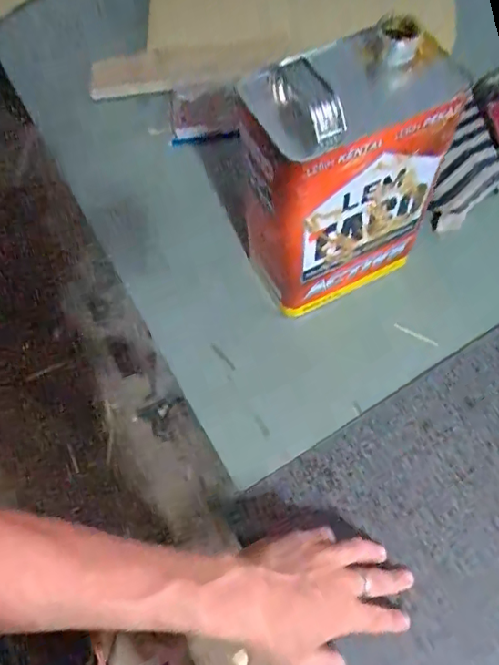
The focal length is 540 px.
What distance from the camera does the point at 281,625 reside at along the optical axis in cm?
38.3

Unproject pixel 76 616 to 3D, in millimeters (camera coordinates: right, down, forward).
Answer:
(-111, 182, 344)

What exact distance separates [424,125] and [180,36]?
19.12 inches

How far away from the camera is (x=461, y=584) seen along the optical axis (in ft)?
1.56

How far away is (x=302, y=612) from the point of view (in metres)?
0.39

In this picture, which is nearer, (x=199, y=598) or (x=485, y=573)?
(x=199, y=598)

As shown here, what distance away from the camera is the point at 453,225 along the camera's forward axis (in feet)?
2.08

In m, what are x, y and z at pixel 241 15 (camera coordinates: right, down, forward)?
(-0.012, -0.490, 0.828)

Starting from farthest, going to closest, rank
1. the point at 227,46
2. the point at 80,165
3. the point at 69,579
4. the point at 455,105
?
1. the point at 227,46
2. the point at 80,165
3. the point at 455,105
4. the point at 69,579

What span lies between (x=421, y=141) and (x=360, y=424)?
10.46 inches

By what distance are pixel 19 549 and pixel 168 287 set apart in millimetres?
613

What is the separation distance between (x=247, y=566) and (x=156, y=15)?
0.65 metres

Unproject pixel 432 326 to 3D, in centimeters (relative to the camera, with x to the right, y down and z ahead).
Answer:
(28.2, -0.9, 82.1)

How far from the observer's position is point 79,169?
2.580ft

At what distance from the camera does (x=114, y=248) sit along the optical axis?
0.86m

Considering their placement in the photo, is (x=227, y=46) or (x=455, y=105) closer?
(x=455, y=105)

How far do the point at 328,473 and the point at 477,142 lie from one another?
42.7 centimetres

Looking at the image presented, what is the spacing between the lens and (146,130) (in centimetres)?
75.4

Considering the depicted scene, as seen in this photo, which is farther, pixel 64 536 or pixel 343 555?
pixel 343 555

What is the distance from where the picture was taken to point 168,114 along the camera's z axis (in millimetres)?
747

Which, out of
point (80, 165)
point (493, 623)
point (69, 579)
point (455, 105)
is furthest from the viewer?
point (80, 165)

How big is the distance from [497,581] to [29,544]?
0.39m

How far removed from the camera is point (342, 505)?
0.51m
